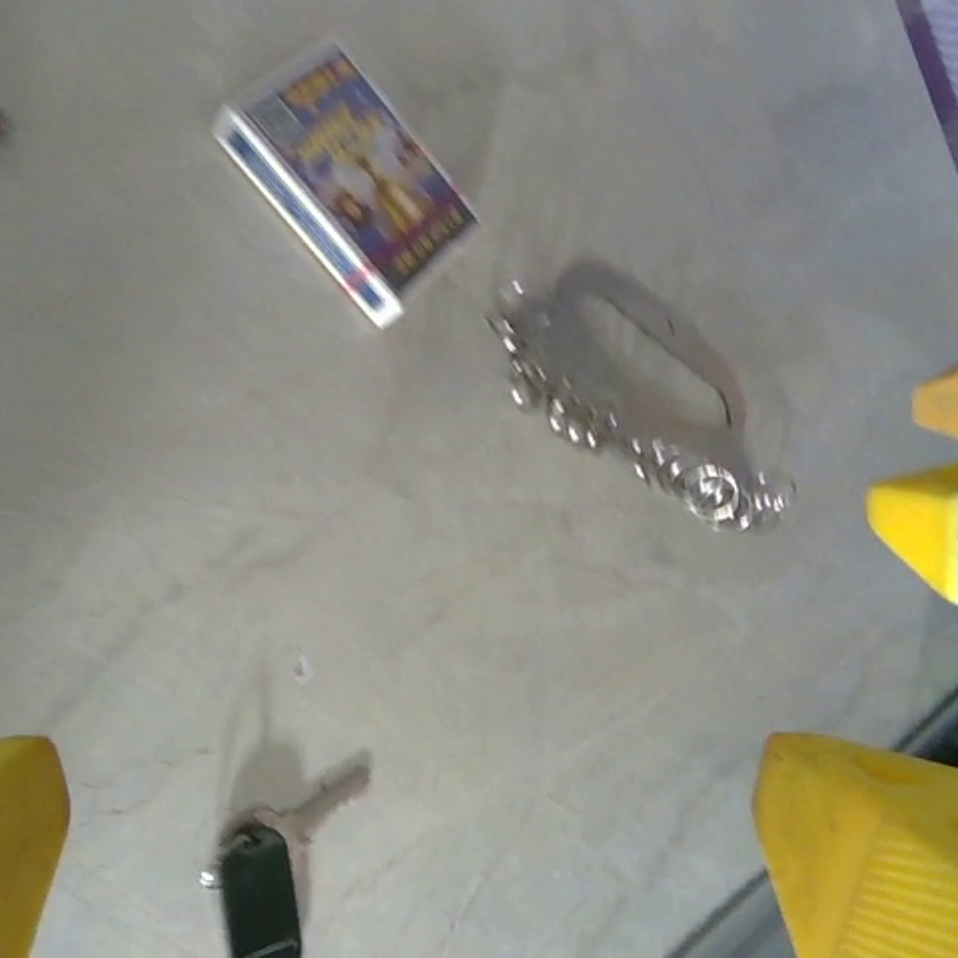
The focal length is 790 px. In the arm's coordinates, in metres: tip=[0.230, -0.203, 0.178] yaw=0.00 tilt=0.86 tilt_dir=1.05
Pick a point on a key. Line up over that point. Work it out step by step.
Key: at (264, 877)
Where the gripper would land: (129, 728)
Offset right in the image: about 0.042 m
Offset up in the image: about -0.043 m
Image right, in the arm's axes = (cos(yaw), sin(yaw)) = (cos(0.00), sin(0.00)) = (1.000, 0.000)
Image up, in the arm's axes = (-sin(yaw), cos(yaw)) = (0.000, 1.000)
Move = offset right * image right + offset up * image up = 0.042 * (1.000, 0.000) + (-0.043) * (0.000, 1.000) = (0.042, -0.043) m
New position = tip + move = (0.230, -0.203) + (0.042, -0.043) = (0.272, -0.246) m
Length of the move = sqrt(0.042^2 + (-0.043)^2) = 0.060 m
Lined up already (within 0.02 m)? 0.060 >= 0.02, so no
